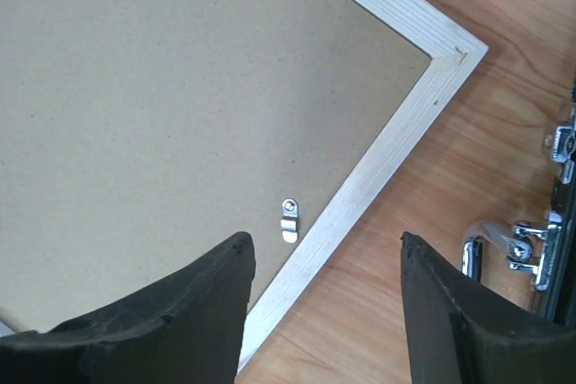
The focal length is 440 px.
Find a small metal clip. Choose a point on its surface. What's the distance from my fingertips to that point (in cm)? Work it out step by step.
Where the fingertips would meet: pixel (321, 243), depth: about 14.9 cm
Small metal clip: pixel (291, 207), depth: about 22.6 cm
Forward = object depth - fingertip depth = 22.6 - 14.9 = 7.7 cm
Right of the fingertips: about -1.9 cm
Down from the fingertips: about -0.9 cm
Distance = sqrt(forward^2 + right^2 + down^2) = sqrt(7.7^2 + (-1.9)^2 + (-0.9)^2) = 8.0 cm
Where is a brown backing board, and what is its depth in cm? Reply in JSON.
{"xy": [152, 92], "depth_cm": 22.5}
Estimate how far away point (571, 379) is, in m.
0.044
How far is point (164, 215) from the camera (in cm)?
24.8
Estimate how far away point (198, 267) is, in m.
0.109
